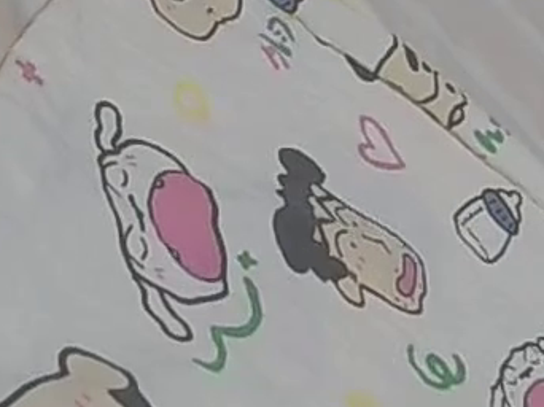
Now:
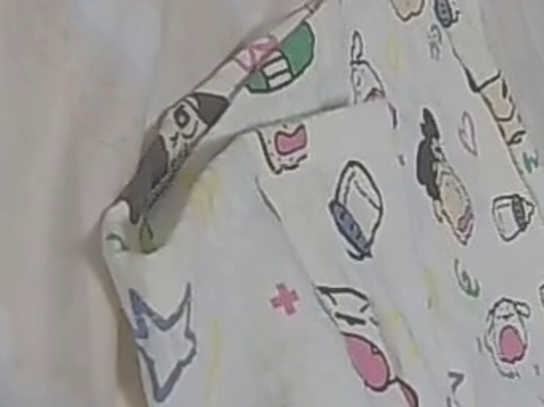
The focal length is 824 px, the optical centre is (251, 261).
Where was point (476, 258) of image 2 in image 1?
[444, 321]
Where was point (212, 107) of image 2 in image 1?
out of view
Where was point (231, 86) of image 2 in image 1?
out of view
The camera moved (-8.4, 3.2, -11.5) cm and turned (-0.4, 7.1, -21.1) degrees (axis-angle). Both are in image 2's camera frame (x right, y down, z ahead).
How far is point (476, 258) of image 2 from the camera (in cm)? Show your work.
In image 1: (444, 321)
Lens distortion: small
Without the rotation = (444, 321) rotated by (0.4, -7.1, 21.1) degrees = (308, 360)
Disparity in x = 308 − 476 = -168 px
Pixels from centre = 308 − 251 = 57 px
Depth = (focal length × move right − pixels from centre × move ahead) / disparity = (824 × (-8.4) − 57 × (-11.5)) / (-168) = (-6921.6 − (-655.5)) / (-168) = -6266.1 / (-168) = 37.3 cm
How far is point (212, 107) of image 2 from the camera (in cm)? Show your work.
In image 1: out of view, so can't triangulate
Depth by eye ≈ 22.6 cm
